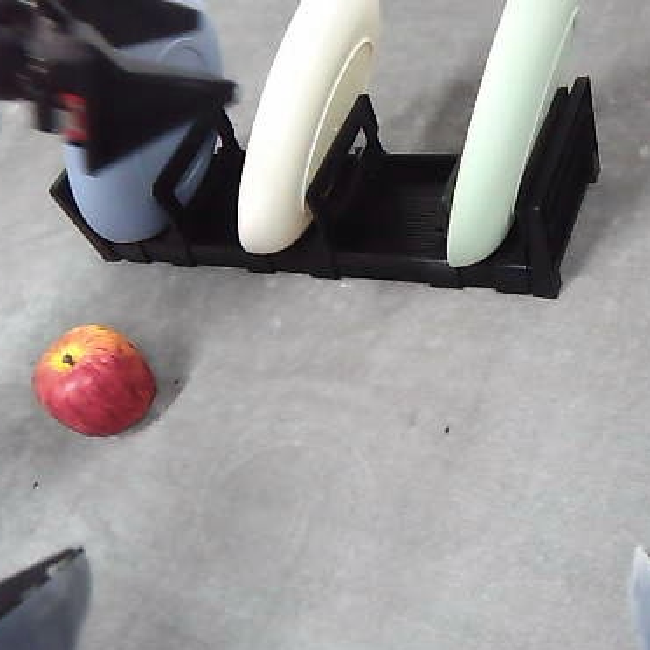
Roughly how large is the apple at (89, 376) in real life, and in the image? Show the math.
True span ≈ 7.7 cm
Edge pixels: (54, 342), (136, 423)
Apparent span = √((136 - 54)² + (423 - 342)²) = 115 px
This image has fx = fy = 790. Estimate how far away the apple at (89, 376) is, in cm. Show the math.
Distance from the camera = focal length · true span / apparent span = 790 · 7.7 / 115 = 52.9 cm
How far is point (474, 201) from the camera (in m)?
0.416
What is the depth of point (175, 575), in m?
0.483
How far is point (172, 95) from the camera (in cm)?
44.1
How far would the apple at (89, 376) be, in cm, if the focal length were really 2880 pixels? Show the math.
Distance from the camera = focal length · true span / apparent span = 2880 · 7.7 / 115 = 192.8 cm
